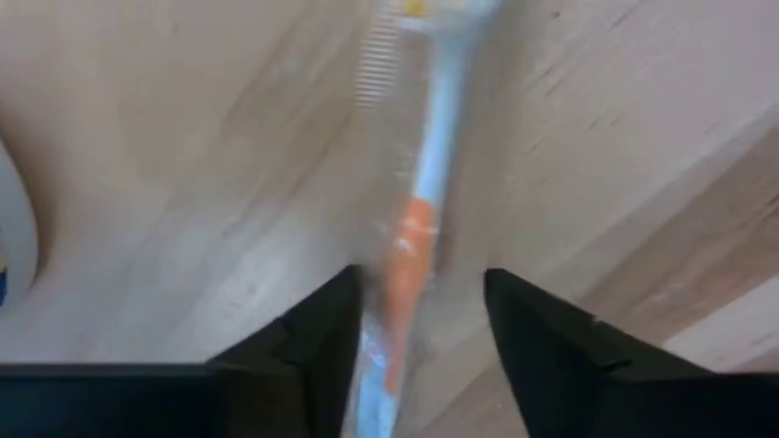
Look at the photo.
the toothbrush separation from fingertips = 6.9 centimetres
